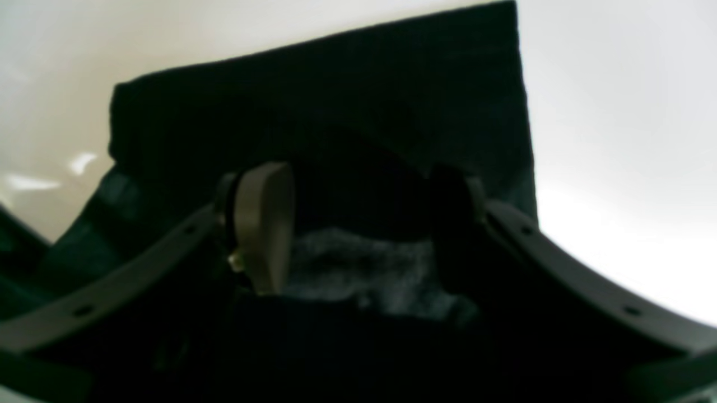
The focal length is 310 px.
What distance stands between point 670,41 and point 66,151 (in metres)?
0.34

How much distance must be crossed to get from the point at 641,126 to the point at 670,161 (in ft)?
0.07

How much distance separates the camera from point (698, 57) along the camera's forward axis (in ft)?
0.44

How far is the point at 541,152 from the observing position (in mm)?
146

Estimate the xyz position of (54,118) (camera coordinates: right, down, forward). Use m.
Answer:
(-0.198, -0.054, 0.196)

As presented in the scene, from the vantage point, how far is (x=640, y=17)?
0.455 feet

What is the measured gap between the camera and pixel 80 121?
0.630ft

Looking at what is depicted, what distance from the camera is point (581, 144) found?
145 millimetres

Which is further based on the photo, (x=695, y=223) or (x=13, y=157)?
(x=13, y=157)

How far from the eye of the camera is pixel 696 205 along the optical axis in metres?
0.14

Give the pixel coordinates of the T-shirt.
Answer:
(336, 84)

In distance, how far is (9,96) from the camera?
20.1 cm

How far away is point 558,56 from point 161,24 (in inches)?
8.50

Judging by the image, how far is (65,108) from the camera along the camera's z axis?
19.4 centimetres

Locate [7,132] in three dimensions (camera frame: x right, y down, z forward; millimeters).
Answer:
(-239, -47, 203)

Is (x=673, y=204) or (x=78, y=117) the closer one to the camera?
(x=673, y=204)
